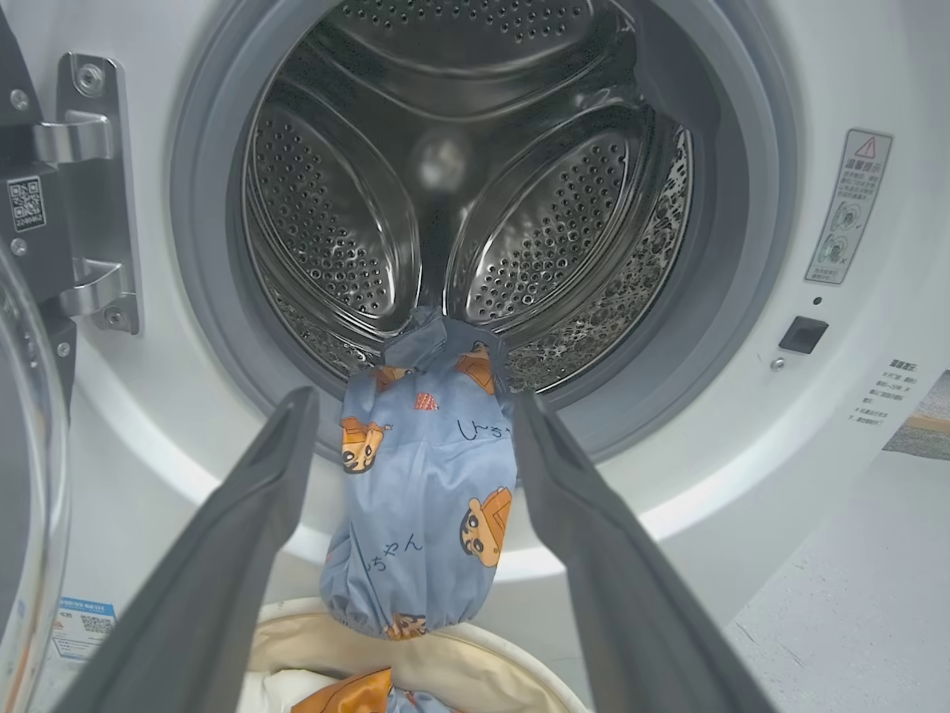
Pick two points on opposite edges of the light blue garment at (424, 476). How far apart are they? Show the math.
True span ≈ 26.4 cm
Edges: (405, 638), (444, 319)
Span in pixels = √((444 − 405)² + (638 − 319)²) = 321 px
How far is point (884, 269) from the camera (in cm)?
26.8
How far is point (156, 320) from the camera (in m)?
0.29
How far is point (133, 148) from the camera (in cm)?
23.7
